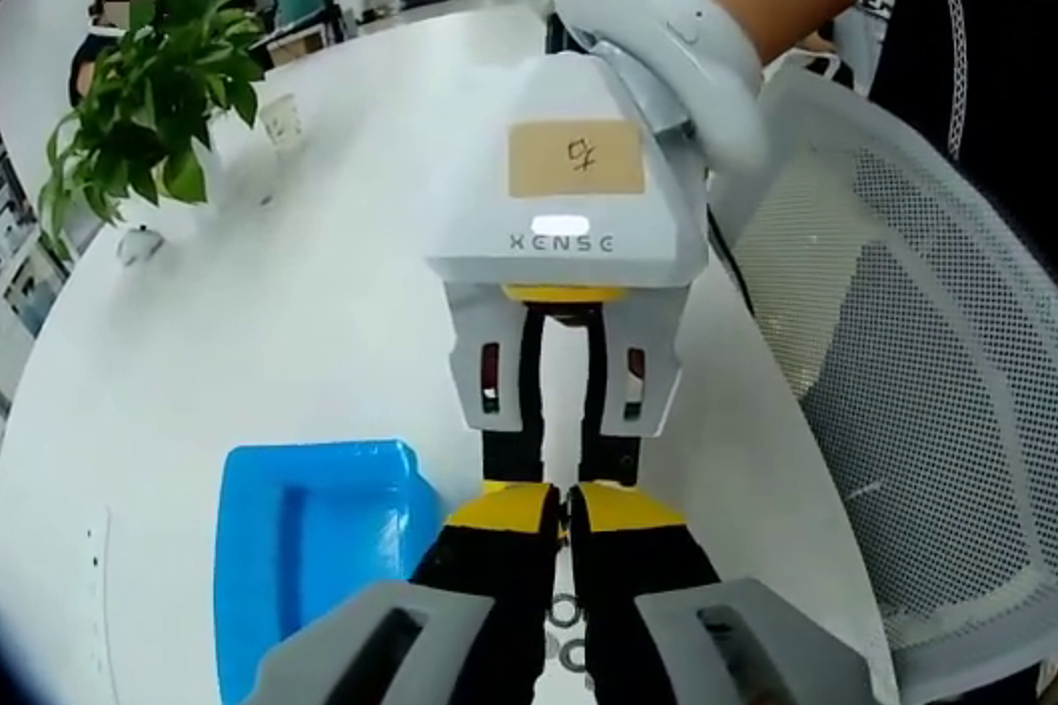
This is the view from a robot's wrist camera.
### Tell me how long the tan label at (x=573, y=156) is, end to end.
About 2.6 centimeters.

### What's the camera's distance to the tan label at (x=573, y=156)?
Roughly 7.9 centimeters.

